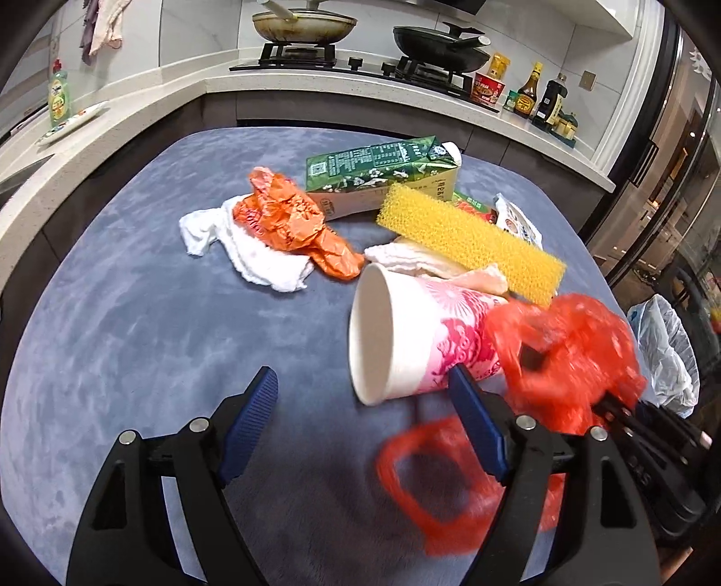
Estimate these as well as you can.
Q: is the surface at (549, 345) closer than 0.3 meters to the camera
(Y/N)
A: Y
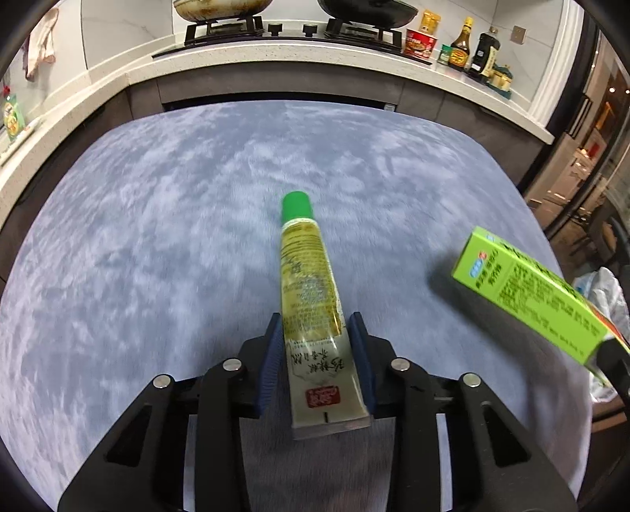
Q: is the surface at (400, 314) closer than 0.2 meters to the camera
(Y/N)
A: Y
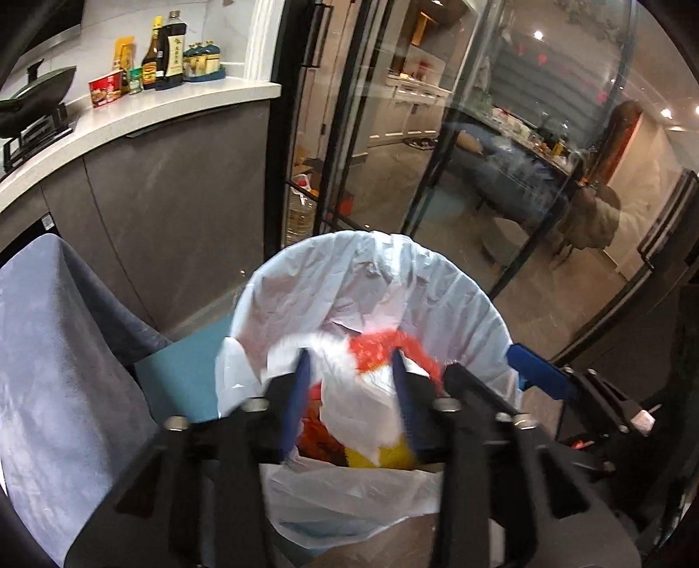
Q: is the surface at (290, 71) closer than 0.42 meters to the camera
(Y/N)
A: N
